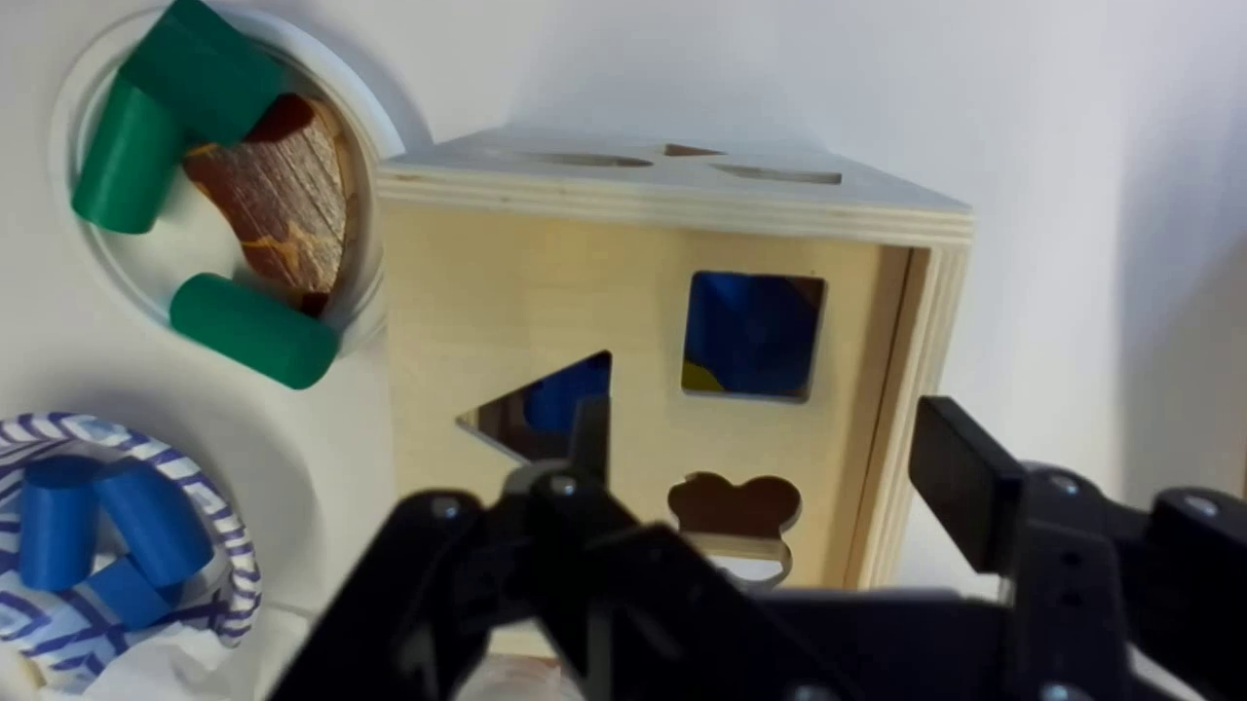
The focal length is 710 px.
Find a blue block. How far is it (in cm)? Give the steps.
Location: (58, 498)
Opposite edges: (52, 590), (62, 456)
Size in the image = sqrt((62 - 52)**2 + (590 - 456)**2) = 134 px
True size ~ 6.7 cm
Depth = focal length * true size / size in the image = 710 * 6.7 / 134 = 35.5 cm
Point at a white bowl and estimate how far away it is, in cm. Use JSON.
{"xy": [149, 261], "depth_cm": 31.2}
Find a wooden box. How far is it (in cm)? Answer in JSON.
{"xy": [551, 230], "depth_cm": 16.9}
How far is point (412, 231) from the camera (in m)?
0.169
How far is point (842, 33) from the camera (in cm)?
27.7
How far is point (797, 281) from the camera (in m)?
0.176
